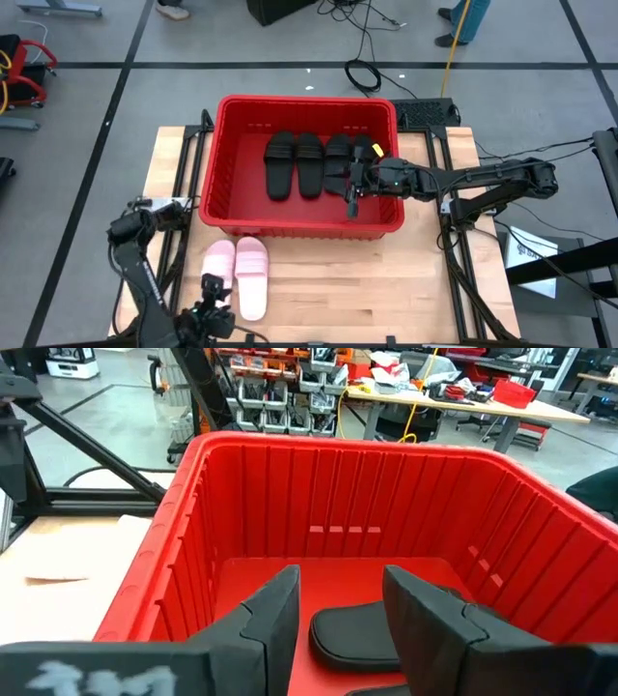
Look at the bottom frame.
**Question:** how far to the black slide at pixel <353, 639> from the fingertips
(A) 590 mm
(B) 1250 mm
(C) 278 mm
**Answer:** C

